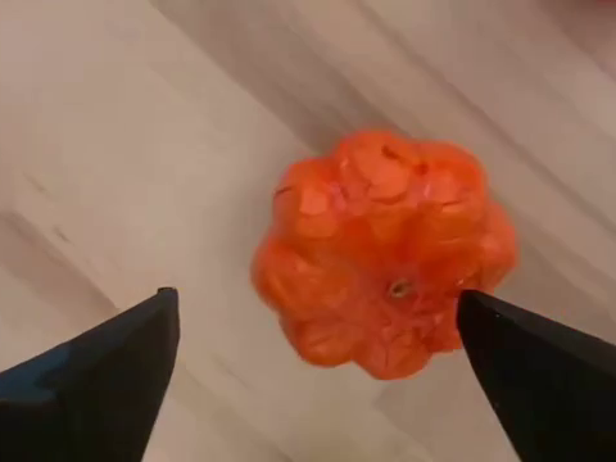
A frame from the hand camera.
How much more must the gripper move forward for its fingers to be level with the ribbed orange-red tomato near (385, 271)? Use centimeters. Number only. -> 0.6
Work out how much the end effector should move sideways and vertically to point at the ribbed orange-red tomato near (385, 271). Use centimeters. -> right 1.7, up 0.7
